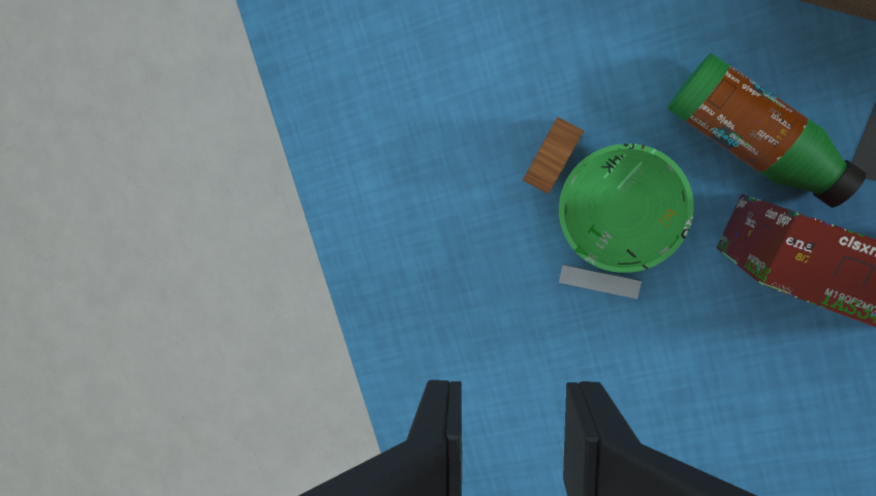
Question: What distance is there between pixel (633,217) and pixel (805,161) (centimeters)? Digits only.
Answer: 11.8

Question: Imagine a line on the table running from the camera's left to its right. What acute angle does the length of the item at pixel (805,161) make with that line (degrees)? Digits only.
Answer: 35

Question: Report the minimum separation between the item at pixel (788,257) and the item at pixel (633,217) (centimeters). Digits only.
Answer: 2.9

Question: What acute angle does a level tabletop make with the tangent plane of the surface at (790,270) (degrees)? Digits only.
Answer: 0

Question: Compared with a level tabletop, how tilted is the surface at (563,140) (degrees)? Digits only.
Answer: 0

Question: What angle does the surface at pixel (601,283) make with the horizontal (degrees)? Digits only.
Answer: 0

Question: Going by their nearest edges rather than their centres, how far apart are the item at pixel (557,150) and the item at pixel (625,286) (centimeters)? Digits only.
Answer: 6.1

